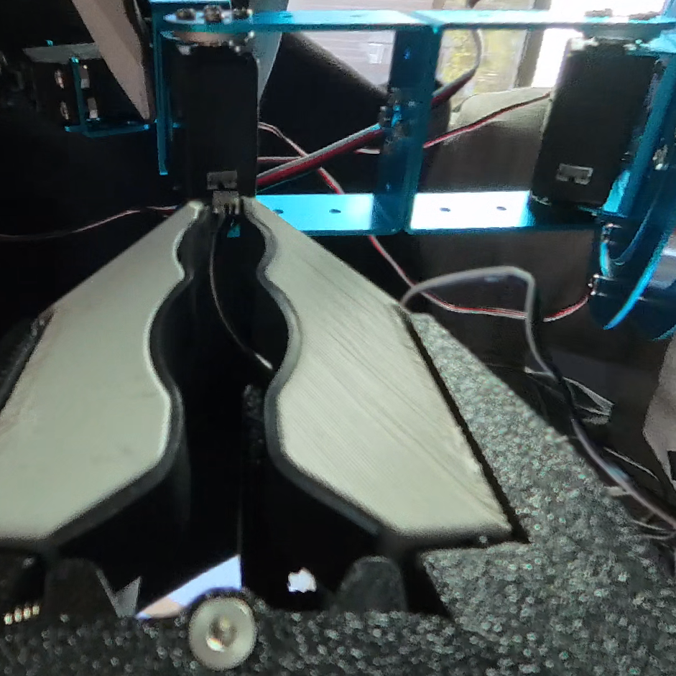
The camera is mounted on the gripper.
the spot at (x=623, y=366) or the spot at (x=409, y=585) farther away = The spot at (x=623, y=366)
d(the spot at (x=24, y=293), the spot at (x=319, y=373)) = 6.2 inches
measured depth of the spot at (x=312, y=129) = 12.5 inches
